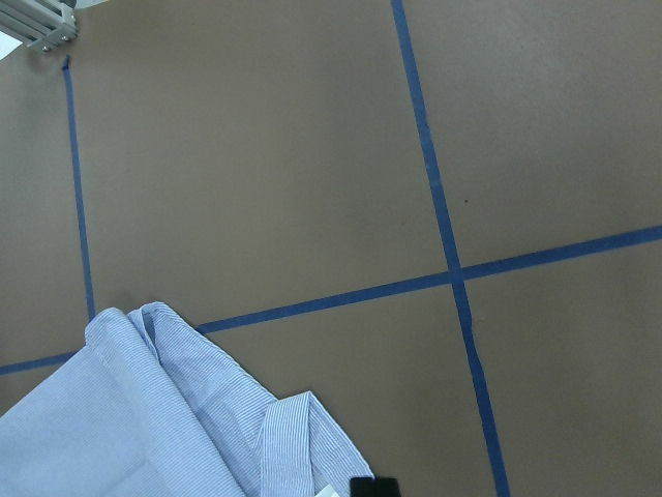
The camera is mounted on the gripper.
The depth of the point at column 272, row 20 is 47.6 centimeters.
The depth of the point at column 312, row 357 is 42.5 centimeters.
distance from the point at column 272, row 20 to the point at column 66, row 214 is roughly 32.2 centimeters
The camera sees the point at column 472, row 314 at a depth of 37.8 centimeters.
